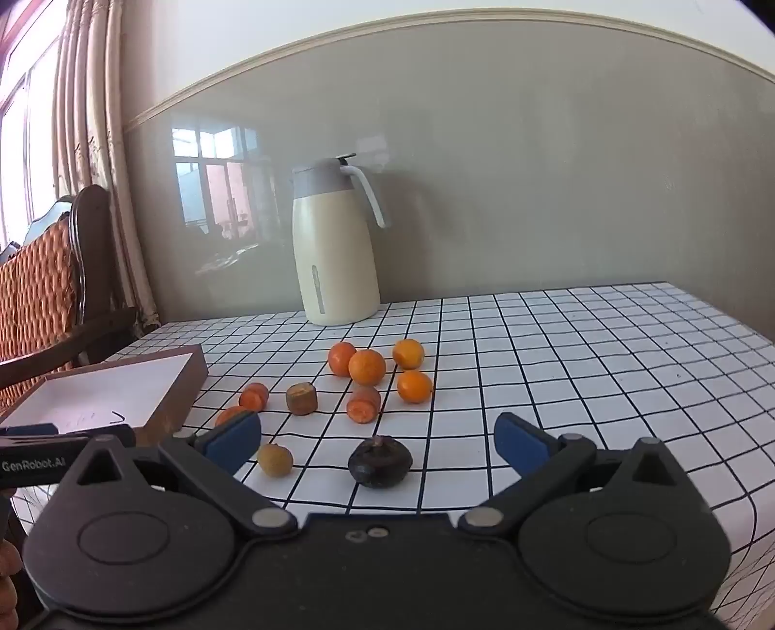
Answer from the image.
Question: Which object is smaller, the cream thermos jug or the dark round fruit at pixel (380,460), in terms of real physical size?
Answer: the dark round fruit

Question: compared to the dark round fruit at pixel (380,460), is the cream thermos jug closer to or farther from the camera?
Answer: farther

Question: Down or up in the picture: which way must the box at pixel (149,392) go to end up at the cream thermos jug?
Answer: up

